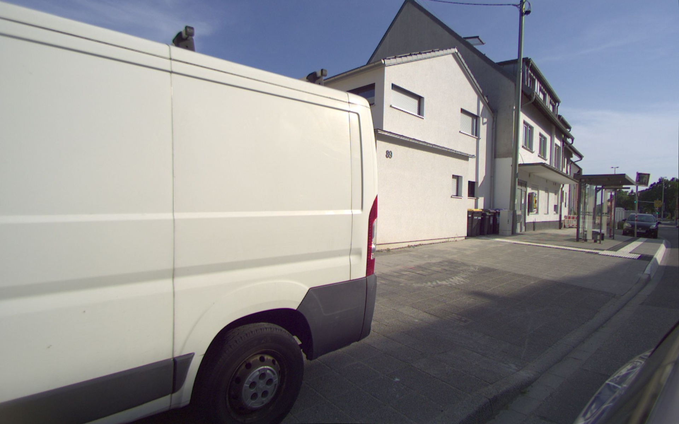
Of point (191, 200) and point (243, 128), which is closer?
point (191, 200)

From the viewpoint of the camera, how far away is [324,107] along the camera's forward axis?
2.35m

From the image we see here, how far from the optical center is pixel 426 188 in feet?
36.9

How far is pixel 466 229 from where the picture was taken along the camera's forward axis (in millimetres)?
13261

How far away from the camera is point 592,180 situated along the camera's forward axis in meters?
13.6

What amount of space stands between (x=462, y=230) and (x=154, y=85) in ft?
41.8

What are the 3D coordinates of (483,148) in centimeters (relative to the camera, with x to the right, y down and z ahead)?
(669, -260, 1583)

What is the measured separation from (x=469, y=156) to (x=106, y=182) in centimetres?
1515

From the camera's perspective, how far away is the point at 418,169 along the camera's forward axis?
10921mm

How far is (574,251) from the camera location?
1022 cm

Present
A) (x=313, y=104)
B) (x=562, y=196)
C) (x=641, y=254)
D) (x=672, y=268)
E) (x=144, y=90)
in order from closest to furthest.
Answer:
(x=144, y=90) < (x=313, y=104) < (x=672, y=268) < (x=641, y=254) < (x=562, y=196)

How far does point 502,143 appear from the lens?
54.0 ft

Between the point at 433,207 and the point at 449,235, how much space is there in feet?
4.79

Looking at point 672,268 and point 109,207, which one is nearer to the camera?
point 109,207

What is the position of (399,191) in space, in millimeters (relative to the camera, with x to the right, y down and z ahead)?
(1874, -460, 10215)

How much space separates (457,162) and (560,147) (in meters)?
16.6

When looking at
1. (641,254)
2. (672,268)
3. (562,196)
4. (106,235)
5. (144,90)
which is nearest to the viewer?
(106,235)

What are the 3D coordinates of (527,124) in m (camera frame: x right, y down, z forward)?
(10.09, -4.22, 18.35)

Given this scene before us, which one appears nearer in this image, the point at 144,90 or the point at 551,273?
the point at 144,90

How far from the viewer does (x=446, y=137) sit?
1347cm

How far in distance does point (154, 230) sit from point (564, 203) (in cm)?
3359

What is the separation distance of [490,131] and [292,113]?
16.3 metres

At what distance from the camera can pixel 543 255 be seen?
31.5 feet
